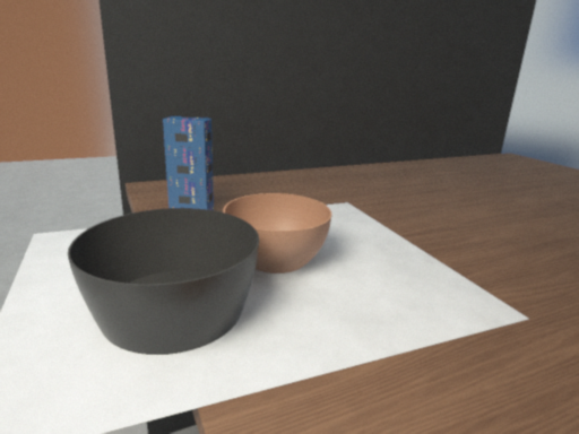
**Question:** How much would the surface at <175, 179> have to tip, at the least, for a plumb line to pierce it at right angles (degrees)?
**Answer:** 90

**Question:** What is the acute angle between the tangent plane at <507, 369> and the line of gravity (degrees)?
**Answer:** 90

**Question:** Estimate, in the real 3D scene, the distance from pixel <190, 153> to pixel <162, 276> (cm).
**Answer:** 24.3

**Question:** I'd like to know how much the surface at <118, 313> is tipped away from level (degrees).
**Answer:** 79

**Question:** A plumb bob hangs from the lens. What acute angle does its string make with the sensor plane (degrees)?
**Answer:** 21

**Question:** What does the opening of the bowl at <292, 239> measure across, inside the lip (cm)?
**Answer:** 14.8

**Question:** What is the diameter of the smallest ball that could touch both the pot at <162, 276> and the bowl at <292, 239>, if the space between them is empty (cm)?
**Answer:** 0.5

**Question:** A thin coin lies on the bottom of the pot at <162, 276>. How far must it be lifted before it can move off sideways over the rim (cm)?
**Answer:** 8.2

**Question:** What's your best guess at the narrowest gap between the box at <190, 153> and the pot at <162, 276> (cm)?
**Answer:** 17.4

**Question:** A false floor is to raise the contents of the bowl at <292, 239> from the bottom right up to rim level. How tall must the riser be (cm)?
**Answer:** 7.2

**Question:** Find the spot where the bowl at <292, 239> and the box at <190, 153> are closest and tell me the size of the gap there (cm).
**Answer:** 10.9

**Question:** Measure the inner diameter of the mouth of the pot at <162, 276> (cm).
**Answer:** 19.1

